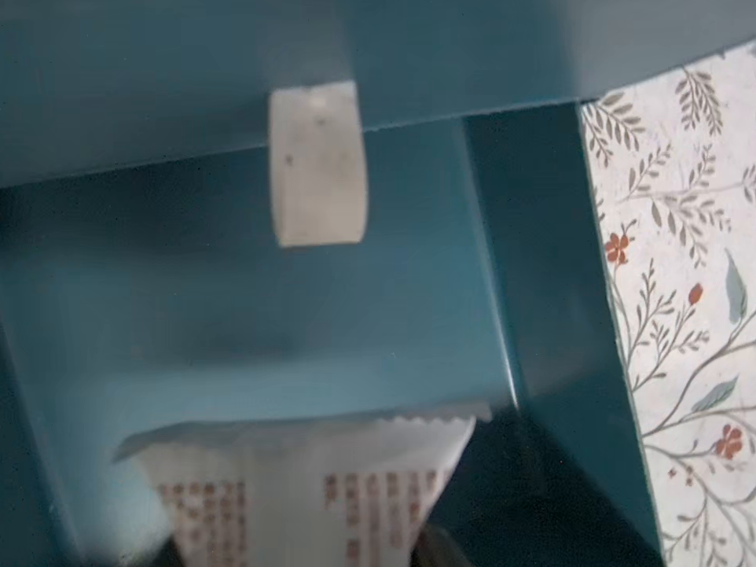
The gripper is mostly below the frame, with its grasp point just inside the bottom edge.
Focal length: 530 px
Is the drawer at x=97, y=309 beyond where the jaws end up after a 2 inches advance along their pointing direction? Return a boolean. True
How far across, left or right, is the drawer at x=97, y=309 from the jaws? Close to 3.0 inches left.
